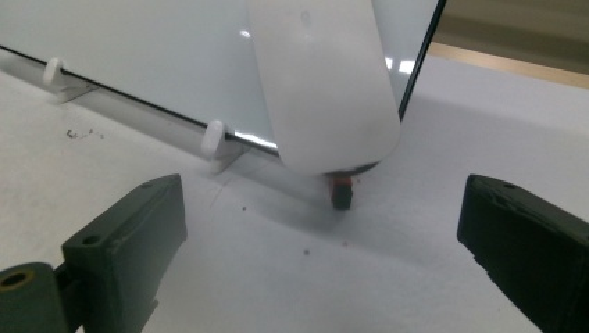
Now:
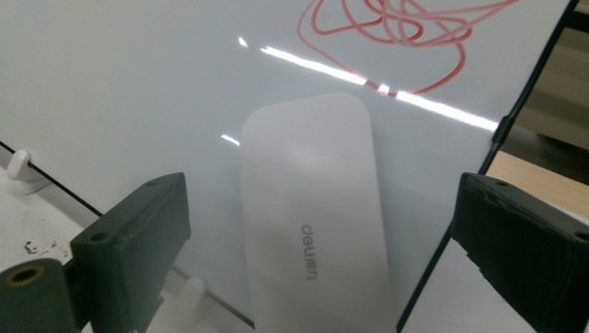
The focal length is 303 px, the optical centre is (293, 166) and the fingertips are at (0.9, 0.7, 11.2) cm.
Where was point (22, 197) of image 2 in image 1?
[59, 104]
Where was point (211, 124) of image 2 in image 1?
out of view
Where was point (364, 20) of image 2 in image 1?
out of view
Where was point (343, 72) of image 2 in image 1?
out of view
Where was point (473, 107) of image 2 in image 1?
out of view
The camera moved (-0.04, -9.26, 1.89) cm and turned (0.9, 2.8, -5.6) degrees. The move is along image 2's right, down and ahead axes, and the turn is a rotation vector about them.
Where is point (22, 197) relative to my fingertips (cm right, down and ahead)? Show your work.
In image 1: (59, 104)
Lens distortion: small
With the camera's turn undone = (59, 104) rotated by (-0.9, -2.8, 5.6) degrees = (43, 83)
Shift in y = 83 − 197 = -114 px
Pixels from centre = 83 − 166 = -83 px
Depth = (focal length × move down − pixels from centre × move ahead) ÷ shift = (303 × (-9.26) − (-83) × 1.89) ÷ (-114) = (-2805.78 − (-156.87)) ÷ (-114) = -2648.91 ÷ (-114) = 23.2 cm
Right of the camera ≈ -21.0 cm
Down from the camera ≈ 2.5 cm
From the fingertips = (right, down, depth) − fingertips = (-21.0, 2.5, 23.2) − (0.9, 0.7, 11.2) = (-21.9, 1.8, 12.0) cm
Would the fingertips close on that exact spot? no
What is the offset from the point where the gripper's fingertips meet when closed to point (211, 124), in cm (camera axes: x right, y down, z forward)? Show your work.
In image 1: out of view, so can't triangulate
Depth by eye ≈ 17.7 cm
Right of the camera = (x − centre x) × depth ÷ focal length = (211 − 293) × 17.7 ÷ 303 = -4.8 cm
Down from the camera = (y − centre y) × depth ÷ focal length = (124 − 166) × 17.7 ÷ 303 = -2.5 cm
From the fingertips = (right, down, depth) − fingertips = (-4.8, -2.5, 17.7) − (0.9, 0.7, 11.2) = (-5.7, -3.2, 6.5) cm
Would the fingertips close on that exact spot? no
